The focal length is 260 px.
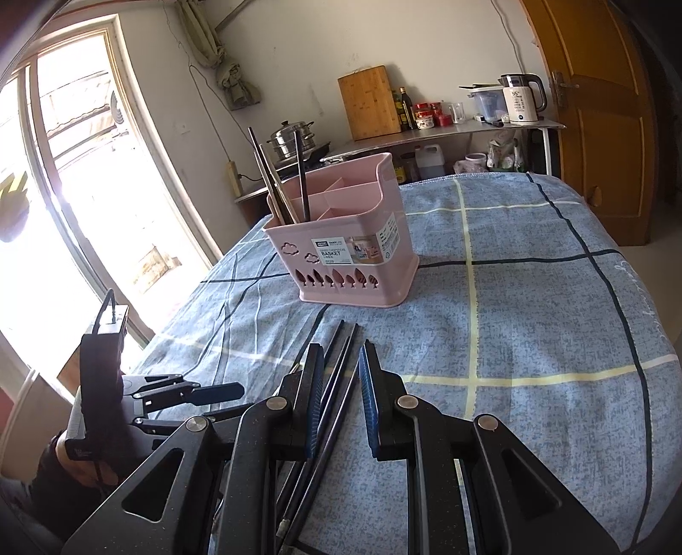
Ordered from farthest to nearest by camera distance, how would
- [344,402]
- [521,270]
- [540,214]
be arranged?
[540,214]
[521,270]
[344,402]

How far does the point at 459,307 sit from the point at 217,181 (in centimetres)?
155.9

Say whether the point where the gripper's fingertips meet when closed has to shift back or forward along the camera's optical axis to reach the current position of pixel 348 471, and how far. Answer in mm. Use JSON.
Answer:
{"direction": "forward", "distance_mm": 26}

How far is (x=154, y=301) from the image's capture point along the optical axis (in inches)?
110.15

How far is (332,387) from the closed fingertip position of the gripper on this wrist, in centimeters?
10.6

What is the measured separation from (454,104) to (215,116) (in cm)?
142.7

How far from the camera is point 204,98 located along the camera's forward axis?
3.852ft

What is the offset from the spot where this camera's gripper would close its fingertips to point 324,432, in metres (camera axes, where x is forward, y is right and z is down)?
(0.059, -0.013, 0.081)

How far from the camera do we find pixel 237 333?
33.3 centimetres

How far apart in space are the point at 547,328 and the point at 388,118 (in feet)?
4.872

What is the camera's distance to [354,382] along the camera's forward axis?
0.219 m

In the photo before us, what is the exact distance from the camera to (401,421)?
2.92 inches

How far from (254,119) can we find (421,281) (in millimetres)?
1875

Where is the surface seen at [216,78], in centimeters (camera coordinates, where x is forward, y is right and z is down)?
(120.9, -82.9, -141.2)

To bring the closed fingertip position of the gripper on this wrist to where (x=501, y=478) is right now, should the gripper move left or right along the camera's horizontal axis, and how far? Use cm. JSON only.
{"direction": "right", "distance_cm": 3.9}

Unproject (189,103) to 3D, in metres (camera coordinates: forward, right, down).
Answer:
(1.093, -0.899, -1.095)

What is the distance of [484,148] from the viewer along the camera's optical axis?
121.7 cm

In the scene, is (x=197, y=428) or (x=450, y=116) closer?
(x=197, y=428)

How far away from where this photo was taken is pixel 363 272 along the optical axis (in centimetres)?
26.9

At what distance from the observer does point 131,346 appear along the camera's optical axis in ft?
3.316

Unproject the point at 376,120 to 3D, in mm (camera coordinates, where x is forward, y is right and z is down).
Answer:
(1304, 219, -970)

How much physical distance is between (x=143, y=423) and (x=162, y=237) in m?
3.764

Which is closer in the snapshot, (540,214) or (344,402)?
(344,402)

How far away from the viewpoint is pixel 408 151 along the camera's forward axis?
1367 mm

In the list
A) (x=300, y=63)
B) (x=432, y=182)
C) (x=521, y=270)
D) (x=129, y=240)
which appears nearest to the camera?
(x=521, y=270)

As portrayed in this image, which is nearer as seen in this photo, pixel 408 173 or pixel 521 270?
pixel 521 270

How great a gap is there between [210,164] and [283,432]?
1.644 metres
